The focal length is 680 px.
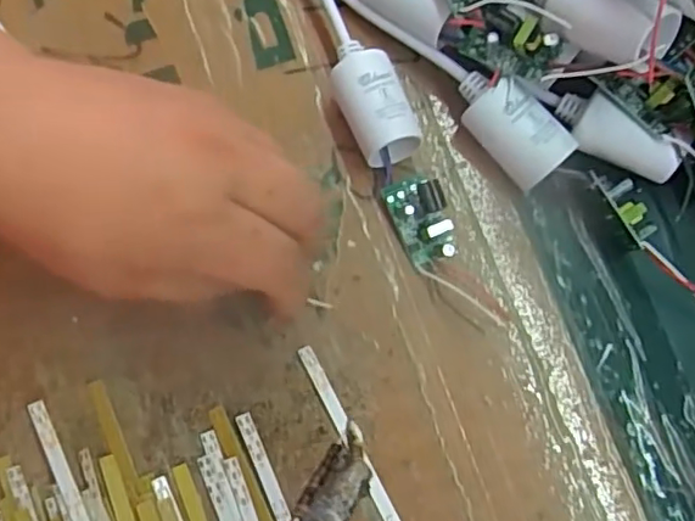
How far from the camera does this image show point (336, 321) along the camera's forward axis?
289 mm

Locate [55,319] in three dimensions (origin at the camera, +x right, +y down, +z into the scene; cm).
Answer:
(-12.6, 2.6, 28.6)

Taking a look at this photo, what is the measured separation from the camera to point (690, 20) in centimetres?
26.1

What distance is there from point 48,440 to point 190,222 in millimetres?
122

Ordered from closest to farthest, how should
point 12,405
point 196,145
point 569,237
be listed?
1. point 196,145
2. point 12,405
3. point 569,237

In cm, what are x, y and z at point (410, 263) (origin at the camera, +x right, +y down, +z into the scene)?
(2.7, 0.1, 29.4)

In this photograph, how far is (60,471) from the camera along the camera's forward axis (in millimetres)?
262

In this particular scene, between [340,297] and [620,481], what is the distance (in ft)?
0.447

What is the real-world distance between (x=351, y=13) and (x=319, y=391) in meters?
0.170

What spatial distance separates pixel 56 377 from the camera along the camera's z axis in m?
0.280

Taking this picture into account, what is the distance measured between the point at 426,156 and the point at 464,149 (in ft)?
0.060

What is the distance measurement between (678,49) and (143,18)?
230 mm

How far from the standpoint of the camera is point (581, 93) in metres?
0.293

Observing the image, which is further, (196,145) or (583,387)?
(583,387)

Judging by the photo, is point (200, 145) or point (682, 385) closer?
point (200, 145)

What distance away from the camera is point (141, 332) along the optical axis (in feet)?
0.937

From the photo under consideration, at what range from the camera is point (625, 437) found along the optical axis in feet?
0.946

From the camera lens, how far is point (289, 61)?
1.013ft

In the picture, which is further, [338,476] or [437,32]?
[437,32]

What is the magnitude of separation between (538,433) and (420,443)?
48 mm

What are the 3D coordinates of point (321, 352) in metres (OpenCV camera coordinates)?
(-0.011, 0.039, 0.286)

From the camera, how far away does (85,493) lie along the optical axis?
0.861 ft

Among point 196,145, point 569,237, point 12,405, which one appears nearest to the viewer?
point 196,145
